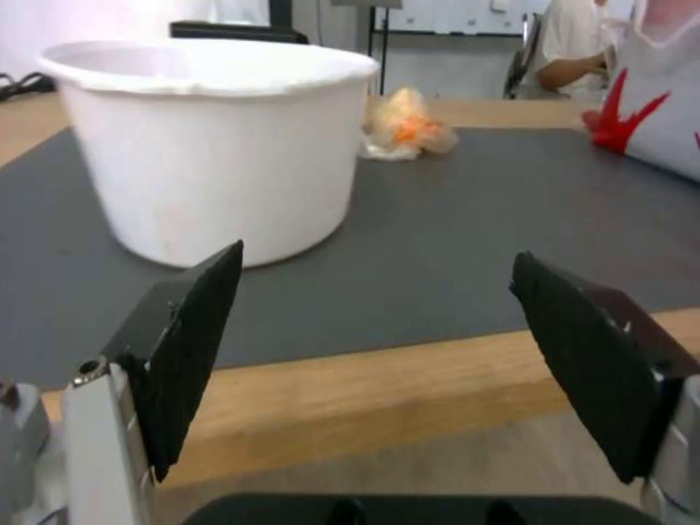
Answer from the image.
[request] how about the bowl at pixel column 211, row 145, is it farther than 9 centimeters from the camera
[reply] Yes
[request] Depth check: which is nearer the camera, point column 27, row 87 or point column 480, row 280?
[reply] Point column 480, row 280
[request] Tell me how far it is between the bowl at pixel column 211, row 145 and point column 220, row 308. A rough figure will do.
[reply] 11 centimeters
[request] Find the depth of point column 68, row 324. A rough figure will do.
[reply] 19 centimeters
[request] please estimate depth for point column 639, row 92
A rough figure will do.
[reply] 47 centimeters
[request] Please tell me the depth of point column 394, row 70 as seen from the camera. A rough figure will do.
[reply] 287 centimeters
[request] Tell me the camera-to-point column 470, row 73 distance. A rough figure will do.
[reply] 300 centimeters
